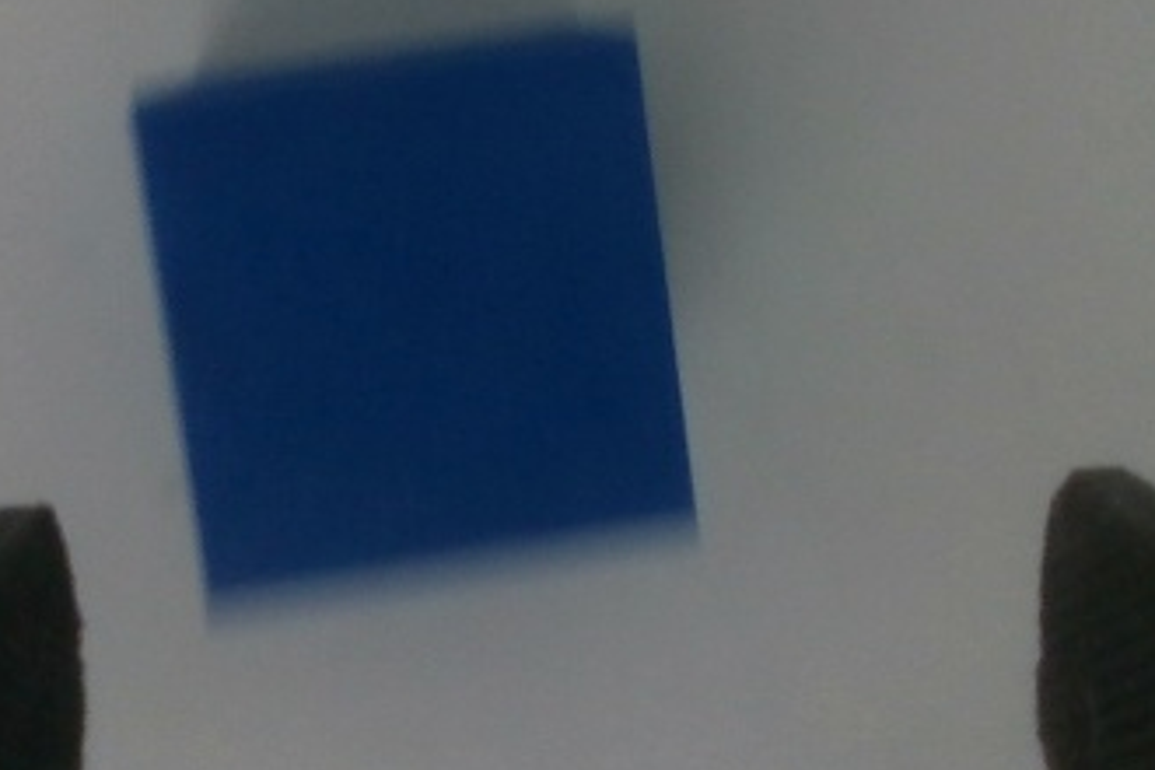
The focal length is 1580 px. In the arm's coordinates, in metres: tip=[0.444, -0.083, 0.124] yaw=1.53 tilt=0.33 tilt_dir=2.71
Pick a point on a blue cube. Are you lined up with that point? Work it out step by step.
Blue cube: pixel (400, 197)
Where the gripper would land: (502, 480)
Offset right in the picture ≈ -0.010 m
Offset up in the picture ≈ 0.030 m
Picture right, in the arm's axes = (cos(yaw), sin(yaw)) = (cos(1.53), sin(1.53)) = (0.041, 0.999)
Picture up, in the arm's axes = (-sin(yaw), cos(yaw)) = (-0.999, 0.041)
Move = offset right × picture right + offset up × picture up = -0.010 × (0.041, 0.999) + 0.030 × (-0.999, 0.041) = (-0.030, -0.009) m
Goal = tip + move = (0.444, -0.083) + (-0.030, -0.009) = (0.414, -0.092) m
Length of the move = √((-0.030)² + (-0.009)²) = 0.031 m
Lined up (within 0.02 m)? 0.031 ≥ 0.02, so no
